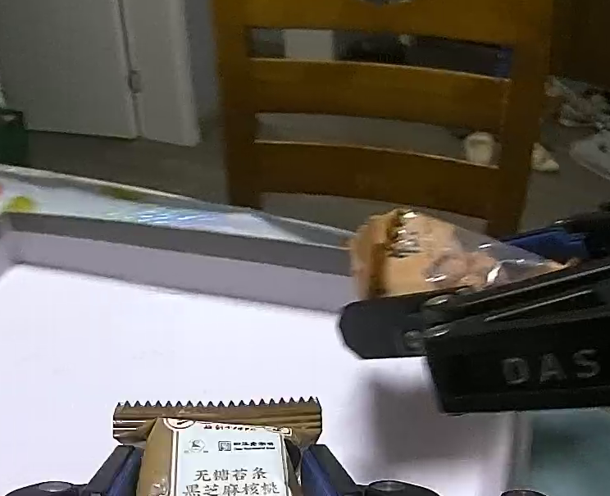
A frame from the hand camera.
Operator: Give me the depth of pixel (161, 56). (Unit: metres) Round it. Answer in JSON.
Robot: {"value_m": 2.4}
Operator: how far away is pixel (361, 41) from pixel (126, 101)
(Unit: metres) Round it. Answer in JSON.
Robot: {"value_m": 1.4}
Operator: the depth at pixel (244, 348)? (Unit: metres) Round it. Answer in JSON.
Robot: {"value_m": 0.3}
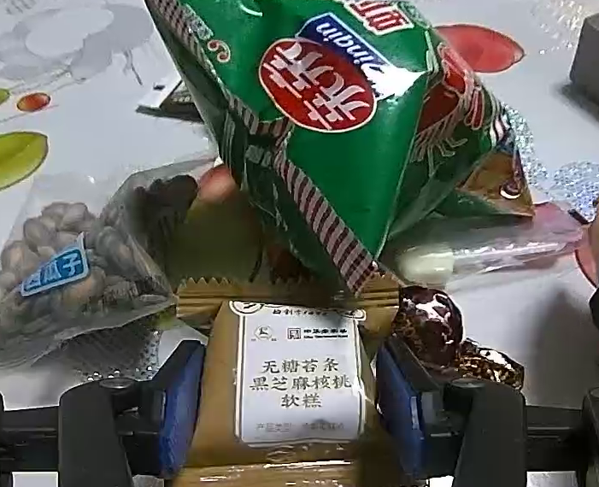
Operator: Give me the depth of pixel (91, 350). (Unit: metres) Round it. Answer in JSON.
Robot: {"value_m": 0.2}
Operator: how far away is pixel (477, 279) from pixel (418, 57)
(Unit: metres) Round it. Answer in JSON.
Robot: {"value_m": 0.1}
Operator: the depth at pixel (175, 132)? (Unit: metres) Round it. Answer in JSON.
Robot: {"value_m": 0.3}
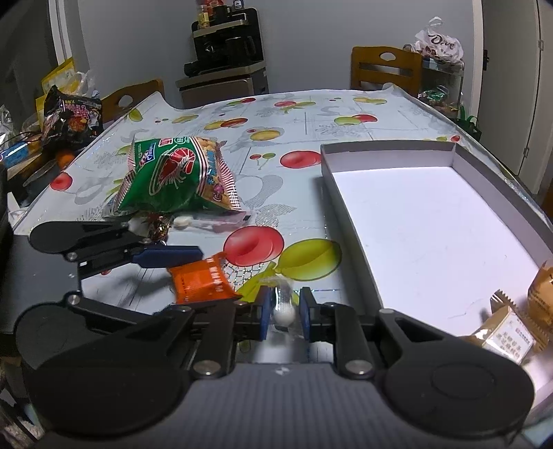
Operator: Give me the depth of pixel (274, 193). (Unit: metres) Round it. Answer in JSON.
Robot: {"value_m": 0.3}
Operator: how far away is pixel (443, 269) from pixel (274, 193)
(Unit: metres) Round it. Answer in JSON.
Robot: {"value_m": 0.2}
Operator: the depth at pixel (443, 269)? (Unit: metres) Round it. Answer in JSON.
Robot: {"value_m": 0.2}
